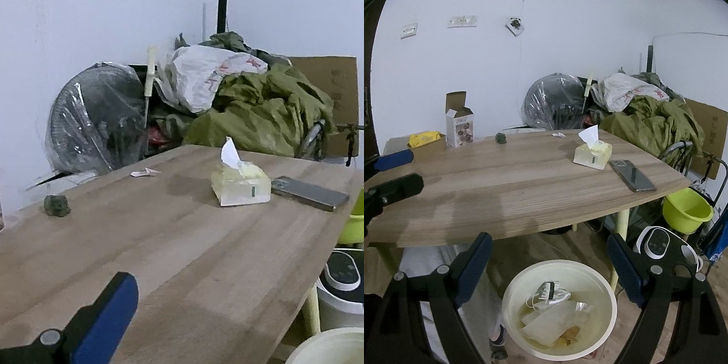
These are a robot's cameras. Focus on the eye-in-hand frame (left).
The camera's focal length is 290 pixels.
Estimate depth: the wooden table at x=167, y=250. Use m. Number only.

0.408

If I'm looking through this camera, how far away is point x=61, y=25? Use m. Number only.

0.847

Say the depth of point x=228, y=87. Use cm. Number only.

109.3

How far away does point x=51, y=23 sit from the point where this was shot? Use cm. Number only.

81.0

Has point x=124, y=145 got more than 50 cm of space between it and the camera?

yes

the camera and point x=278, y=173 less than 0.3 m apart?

no

